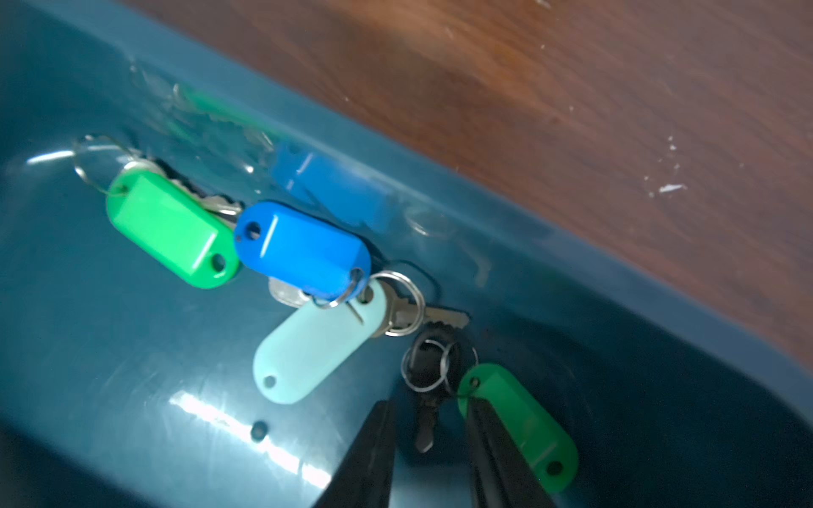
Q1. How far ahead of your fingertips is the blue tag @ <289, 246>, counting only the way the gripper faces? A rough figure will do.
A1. 0.02 metres

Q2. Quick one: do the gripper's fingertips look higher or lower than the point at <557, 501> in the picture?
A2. higher

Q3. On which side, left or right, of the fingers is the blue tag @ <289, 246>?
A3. left

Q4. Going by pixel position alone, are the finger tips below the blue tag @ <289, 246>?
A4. yes

